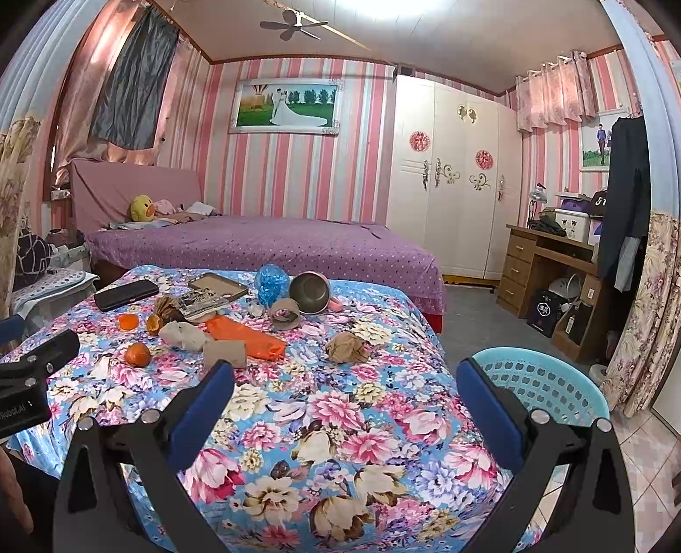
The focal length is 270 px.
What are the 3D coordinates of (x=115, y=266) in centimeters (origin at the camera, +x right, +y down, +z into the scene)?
(-127.4, -6.2, 112.5)

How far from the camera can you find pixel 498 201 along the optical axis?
97.38 inches

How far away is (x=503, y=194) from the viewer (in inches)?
96.72

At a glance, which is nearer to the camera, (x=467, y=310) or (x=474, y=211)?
(x=467, y=310)

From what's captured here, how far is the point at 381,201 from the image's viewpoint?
9.381 feet

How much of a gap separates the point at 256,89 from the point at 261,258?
271.2cm

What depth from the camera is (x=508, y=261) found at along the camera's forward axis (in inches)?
81.16

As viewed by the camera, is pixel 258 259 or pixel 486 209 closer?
pixel 258 259

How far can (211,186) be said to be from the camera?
2.913 m

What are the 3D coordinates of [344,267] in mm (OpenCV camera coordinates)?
(19, -42, 1189)

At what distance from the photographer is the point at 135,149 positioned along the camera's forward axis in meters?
1.501

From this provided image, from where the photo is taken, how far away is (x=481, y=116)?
7.351 feet

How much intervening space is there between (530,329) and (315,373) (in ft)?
6.559

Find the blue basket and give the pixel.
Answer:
(549, 383)

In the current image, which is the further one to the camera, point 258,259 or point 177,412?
point 258,259

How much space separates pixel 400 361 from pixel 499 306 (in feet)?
7.282

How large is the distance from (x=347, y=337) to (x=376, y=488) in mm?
198

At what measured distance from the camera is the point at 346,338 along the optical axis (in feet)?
1.121
